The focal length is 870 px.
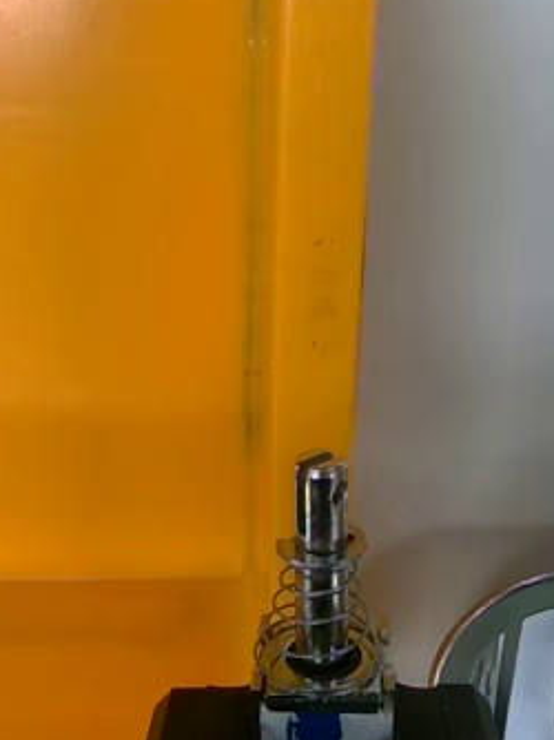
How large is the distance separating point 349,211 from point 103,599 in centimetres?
15.4

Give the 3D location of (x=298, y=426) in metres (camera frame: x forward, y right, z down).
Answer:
(0.172, 0.004, 0.011)

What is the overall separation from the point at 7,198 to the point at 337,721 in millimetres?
164

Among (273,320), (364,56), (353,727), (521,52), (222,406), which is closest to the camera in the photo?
(353,727)

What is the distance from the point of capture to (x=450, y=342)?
0.238m

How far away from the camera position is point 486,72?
0.209 meters

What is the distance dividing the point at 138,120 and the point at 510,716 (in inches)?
8.67

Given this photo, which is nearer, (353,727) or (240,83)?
(353,727)

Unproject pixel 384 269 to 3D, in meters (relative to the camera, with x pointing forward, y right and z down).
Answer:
(0.229, 0.029, -0.027)

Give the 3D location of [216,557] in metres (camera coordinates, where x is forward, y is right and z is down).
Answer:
(0.261, -0.017, 0.054)

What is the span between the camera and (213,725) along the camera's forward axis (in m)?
0.096

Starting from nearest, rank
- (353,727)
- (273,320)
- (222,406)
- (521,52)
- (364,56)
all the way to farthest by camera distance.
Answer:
(353,727)
(364,56)
(273,320)
(521,52)
(222,406)

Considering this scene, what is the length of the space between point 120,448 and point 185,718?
0.505 ft

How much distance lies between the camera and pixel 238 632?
24.7 cm

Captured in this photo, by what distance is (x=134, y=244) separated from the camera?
0.733 ft

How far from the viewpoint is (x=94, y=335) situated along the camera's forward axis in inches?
9.17

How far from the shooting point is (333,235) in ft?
0.512

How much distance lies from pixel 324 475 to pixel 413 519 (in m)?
0.172

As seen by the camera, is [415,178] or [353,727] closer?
[353,727]

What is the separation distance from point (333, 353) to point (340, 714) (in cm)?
8.1

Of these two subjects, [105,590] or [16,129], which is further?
[105,590]

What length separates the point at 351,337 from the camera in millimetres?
164

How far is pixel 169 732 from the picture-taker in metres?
0.095
